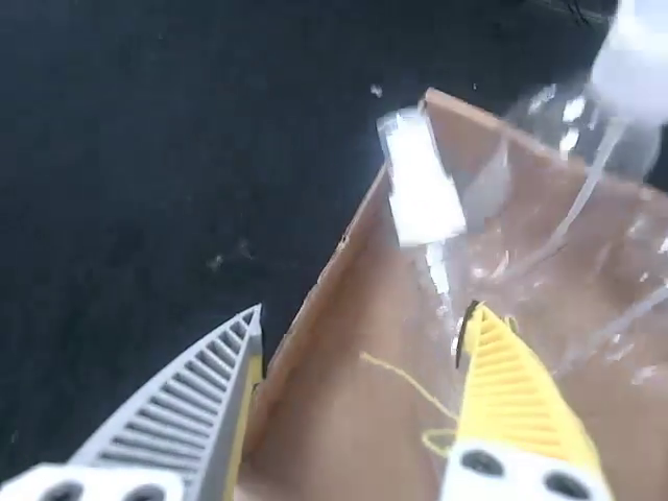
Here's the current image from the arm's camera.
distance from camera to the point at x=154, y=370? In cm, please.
18.6
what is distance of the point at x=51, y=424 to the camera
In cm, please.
17.8
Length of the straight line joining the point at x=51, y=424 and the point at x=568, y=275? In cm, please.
21.5
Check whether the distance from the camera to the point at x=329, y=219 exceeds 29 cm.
No
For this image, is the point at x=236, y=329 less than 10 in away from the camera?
Yes
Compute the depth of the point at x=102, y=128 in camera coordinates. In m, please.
0.224
